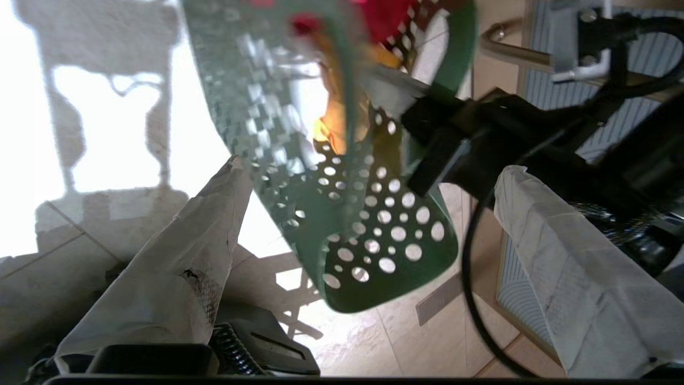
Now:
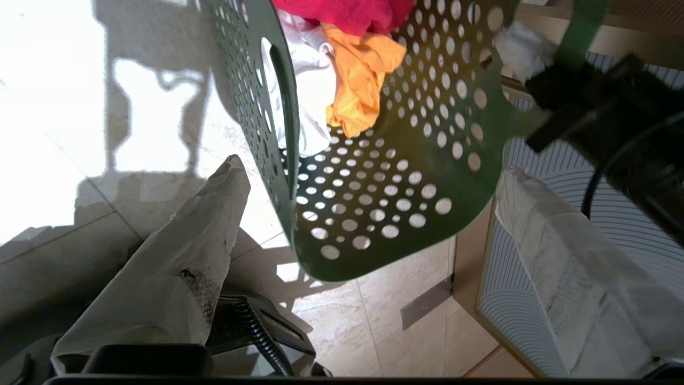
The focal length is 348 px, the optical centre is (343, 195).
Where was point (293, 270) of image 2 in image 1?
[294, 277]
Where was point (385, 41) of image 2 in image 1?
moved
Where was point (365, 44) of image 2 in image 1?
moved
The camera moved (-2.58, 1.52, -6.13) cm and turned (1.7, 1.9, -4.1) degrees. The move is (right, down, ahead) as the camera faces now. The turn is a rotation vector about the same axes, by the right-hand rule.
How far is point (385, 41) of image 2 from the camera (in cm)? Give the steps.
Match in image 1: it moved, so can't triangulate
Depth ≈ 41.0 cm
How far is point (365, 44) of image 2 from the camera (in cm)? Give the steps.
Match in image 1: it moved, so can't triangulate
Depth ≈ 41.9 cm
